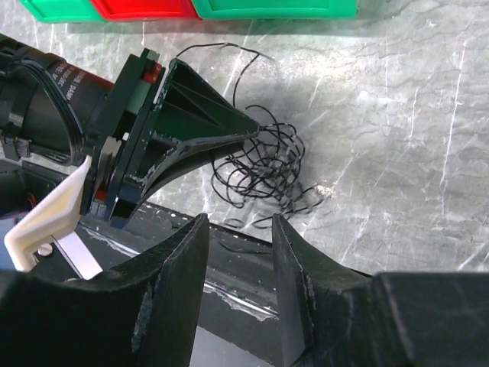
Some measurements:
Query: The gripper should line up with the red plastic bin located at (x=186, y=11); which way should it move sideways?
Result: left
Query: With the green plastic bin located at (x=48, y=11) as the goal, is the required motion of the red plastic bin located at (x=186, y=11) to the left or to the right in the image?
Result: left
